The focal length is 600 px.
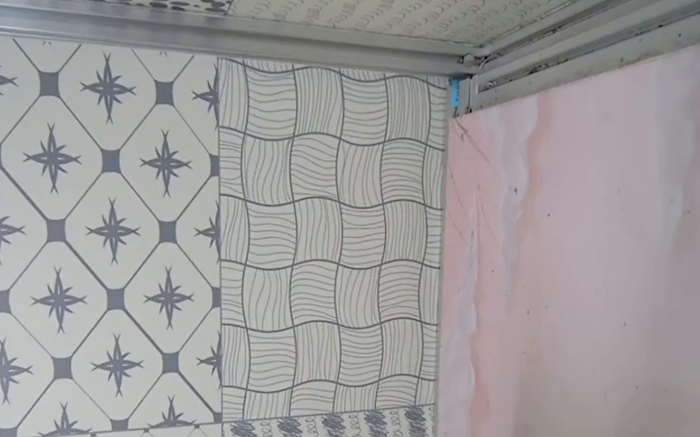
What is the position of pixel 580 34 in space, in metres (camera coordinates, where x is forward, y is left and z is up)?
(0.541, -0.195, 0.141)

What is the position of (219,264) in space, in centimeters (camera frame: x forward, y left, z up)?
(67.0, 14.8, -5.2)

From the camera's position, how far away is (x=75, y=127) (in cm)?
62.5

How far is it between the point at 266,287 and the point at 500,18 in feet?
1.191

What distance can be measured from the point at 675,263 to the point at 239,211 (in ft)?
1.441

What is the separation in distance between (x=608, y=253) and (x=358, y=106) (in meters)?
0.351

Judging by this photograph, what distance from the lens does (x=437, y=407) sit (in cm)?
71.2

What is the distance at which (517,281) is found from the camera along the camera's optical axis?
576 mm

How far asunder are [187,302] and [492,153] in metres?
0.360

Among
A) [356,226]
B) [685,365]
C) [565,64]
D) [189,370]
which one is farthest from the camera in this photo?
[356,226]

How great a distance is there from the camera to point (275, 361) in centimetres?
68.9

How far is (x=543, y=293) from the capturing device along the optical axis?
535mm

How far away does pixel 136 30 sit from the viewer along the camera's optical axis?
0.618m

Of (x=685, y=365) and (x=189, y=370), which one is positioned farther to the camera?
(x=189, y=370)

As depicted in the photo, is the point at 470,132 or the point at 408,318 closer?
the point at 470,132

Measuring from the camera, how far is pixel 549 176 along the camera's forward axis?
0.540 metres

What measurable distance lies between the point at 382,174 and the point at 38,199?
1.247 ft

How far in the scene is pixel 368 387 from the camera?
2.381 ft

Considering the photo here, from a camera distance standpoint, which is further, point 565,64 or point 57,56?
point 57,56

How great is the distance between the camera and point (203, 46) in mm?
658

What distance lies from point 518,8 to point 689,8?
0.197m

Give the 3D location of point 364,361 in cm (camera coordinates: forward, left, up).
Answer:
(72.5, -1.7, -16.9)

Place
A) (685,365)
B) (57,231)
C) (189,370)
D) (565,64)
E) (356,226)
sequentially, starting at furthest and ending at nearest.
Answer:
(356,226) → (189,370) → (57,231) → (565,64) → (685,365)
